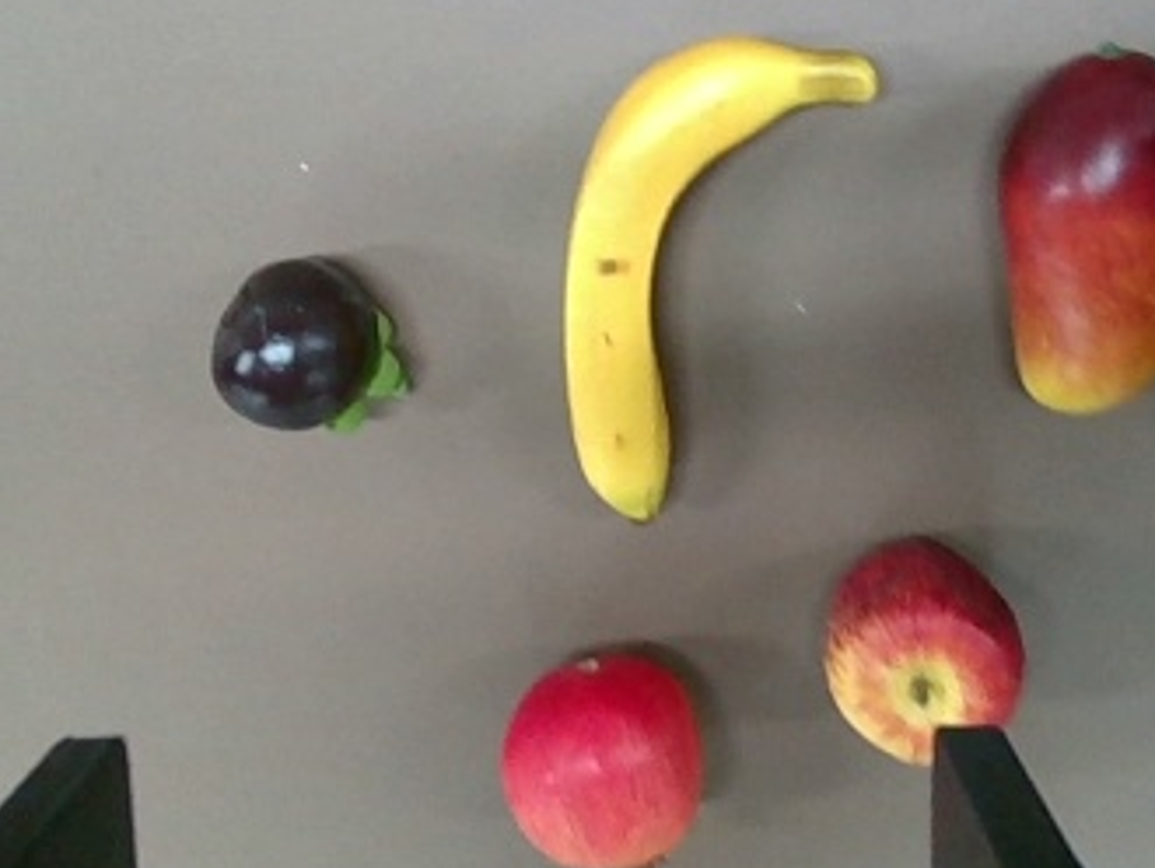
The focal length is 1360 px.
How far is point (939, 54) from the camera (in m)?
0.468
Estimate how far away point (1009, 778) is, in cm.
13.5
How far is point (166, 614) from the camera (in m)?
0.580
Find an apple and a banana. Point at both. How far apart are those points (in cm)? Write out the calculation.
Apple: pixel (922, 638), depth ≈ 45.8 cm
Banana: pixel (698, 103), depth ≈ 45.7 cm
Gap in the image plane ≈ 19.6 cm
Depth gap = 45.8 - 45.7 = 0.1 cm
Distance = sqrt(gap in the image plane^2 + depth gap^2) = sqrt(19.6^2 + 0.1^2) = 19.6 cm
